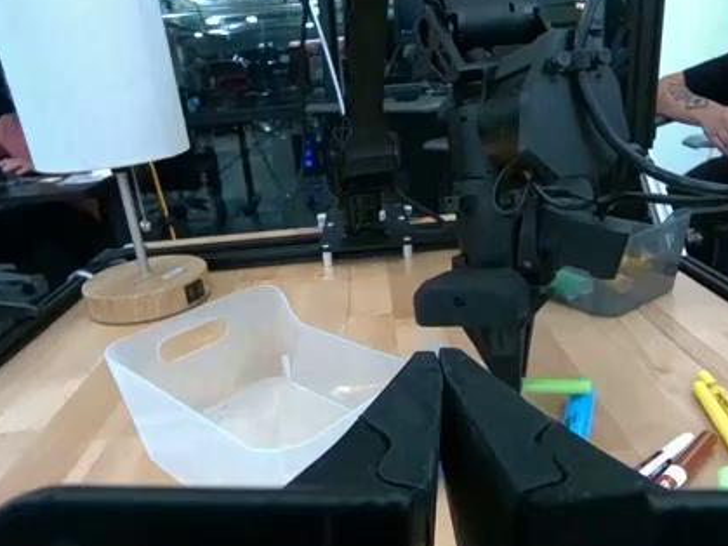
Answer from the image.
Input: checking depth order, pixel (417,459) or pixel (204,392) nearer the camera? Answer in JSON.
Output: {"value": "pixel (417,459)"}
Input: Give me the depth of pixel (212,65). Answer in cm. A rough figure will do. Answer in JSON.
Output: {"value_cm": 338}
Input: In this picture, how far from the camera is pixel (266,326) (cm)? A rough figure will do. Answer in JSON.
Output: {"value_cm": 46}
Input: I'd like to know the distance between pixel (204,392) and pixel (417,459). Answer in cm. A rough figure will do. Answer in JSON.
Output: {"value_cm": 40}
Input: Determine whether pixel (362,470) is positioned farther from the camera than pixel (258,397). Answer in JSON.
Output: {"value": false}
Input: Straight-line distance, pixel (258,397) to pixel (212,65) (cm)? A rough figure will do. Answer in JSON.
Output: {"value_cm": 332}
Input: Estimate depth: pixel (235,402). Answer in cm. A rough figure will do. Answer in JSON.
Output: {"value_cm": 44}
